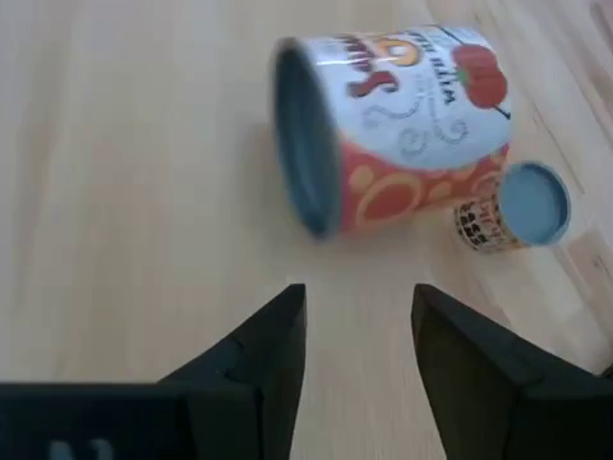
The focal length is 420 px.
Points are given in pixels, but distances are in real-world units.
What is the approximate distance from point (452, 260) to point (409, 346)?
79 mm

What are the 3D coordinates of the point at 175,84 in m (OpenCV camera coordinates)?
(-0.097, -0.108, 0.313)

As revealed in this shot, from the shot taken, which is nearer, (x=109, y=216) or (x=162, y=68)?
(x=109, y=216)

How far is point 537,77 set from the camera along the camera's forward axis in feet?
1.267

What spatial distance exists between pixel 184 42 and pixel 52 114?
0.353 feet

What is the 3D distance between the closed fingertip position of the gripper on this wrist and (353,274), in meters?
0.204

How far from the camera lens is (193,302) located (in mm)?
284

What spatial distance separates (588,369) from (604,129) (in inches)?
9.06

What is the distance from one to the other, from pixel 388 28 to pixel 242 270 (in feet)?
0.812

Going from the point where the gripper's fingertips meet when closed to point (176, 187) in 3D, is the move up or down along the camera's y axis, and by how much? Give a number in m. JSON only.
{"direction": "up", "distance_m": 0.050}

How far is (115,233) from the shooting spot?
0.932 feet

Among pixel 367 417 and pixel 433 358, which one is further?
pixel 367 417

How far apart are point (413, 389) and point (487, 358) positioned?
25.9 cm

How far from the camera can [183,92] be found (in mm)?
313

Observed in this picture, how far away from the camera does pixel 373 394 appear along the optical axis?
0.967 feet

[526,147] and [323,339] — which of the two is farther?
[526,147]

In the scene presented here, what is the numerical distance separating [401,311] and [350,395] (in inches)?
2.84

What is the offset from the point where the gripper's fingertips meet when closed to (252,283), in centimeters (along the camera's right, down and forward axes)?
(-5.3, 1.8, 18.6)

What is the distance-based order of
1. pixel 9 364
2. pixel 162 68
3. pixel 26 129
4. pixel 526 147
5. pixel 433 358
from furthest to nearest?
pixel 526 147
pixel 162 68
pixel 26 129
pixel 9 364
pixel 433 358

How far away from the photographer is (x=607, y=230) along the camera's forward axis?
1.201 feet

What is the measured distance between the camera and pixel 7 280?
0.872ft

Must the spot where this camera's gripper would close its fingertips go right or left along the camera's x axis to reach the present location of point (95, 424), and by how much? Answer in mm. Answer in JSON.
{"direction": "left", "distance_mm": 34}

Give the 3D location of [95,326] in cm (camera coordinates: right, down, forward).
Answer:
(-13.5, 6.2, 27.0)

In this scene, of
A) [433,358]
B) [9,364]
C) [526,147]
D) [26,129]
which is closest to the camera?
[433,358]

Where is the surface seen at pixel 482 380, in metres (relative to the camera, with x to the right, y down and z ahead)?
(0.030, 0.025, 0.068)

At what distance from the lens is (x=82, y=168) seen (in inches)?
11.35

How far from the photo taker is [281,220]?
308mm
